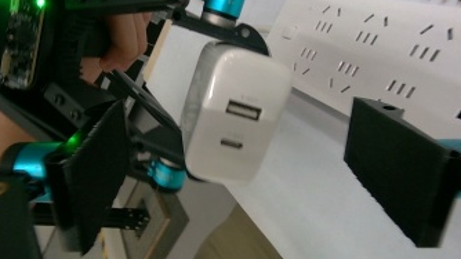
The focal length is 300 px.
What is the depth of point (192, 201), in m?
1.565
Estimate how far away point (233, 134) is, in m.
0.109
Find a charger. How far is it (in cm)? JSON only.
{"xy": [242, 81], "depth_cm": 10.2}
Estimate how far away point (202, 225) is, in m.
1.461
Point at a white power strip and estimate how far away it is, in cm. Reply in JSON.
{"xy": [409, 54], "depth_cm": 19.2}
